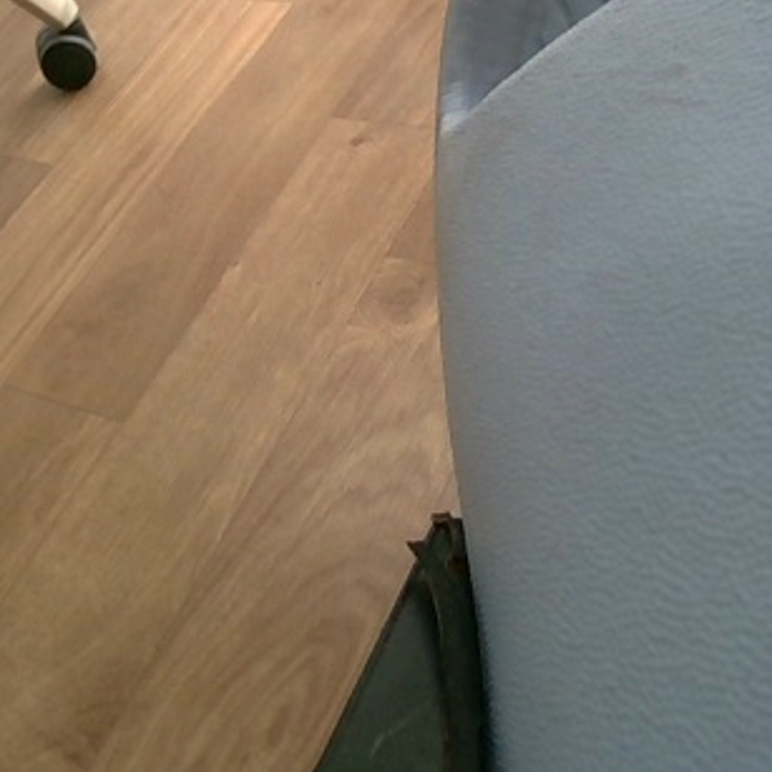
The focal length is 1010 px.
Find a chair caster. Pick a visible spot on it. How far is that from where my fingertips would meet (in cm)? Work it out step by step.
Where the fingertips would meet: pixel (483, 547), depth ≈ 10.2 cm
Chair caster: pixel (64, 51), depth ≈ 93.0 cm
Ahead = object depth − fingertip depth = 93.0 − 10.2 = 82.8 cm
Right of the fingertips ≈ -31.7 cm
Down from the fingertips ≈ -28.6 cm
Distance = √(ahead² + right² + down²) = √(82.8² + (-31.7)² + (-28.6)²) = 93.2 cm
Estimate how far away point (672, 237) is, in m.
0.07
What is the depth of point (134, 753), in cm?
54.5
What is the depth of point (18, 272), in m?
0.82
